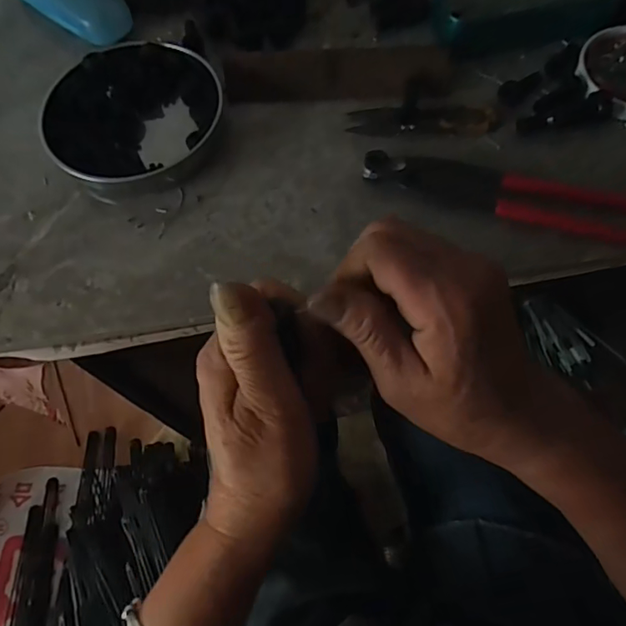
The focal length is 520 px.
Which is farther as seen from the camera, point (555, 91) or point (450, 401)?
point (555, 91)

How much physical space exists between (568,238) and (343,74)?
8.75 inches

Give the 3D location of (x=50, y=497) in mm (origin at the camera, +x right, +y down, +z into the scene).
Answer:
(-538, 379, 1058)

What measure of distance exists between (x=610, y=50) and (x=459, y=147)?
16.8 centimetres

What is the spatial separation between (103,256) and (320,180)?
0.566ft

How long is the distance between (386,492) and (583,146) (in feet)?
1.113

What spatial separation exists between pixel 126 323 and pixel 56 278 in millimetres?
68

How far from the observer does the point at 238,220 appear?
390 millimetres

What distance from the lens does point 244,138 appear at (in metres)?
0.422

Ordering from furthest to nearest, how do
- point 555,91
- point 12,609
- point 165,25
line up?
point 12,609
point 165,25
point 555,91

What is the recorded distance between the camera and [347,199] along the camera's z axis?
38.9cm

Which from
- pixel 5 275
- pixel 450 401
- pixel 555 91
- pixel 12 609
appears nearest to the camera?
pixel 450 401

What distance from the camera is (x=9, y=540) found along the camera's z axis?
104.1cm

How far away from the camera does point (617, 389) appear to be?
103.8 centimetres

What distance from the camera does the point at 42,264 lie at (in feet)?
1.251

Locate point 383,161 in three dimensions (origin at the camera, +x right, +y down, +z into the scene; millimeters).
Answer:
(52, -113, 384)

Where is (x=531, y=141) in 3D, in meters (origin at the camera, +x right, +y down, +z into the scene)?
(0.173, -0.136, 0.410)

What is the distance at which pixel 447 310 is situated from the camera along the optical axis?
0.201 metres

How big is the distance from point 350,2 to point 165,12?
0.172 meters

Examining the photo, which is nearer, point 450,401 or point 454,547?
point 450,401

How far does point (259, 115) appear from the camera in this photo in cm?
43.5

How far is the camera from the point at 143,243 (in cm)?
38.4
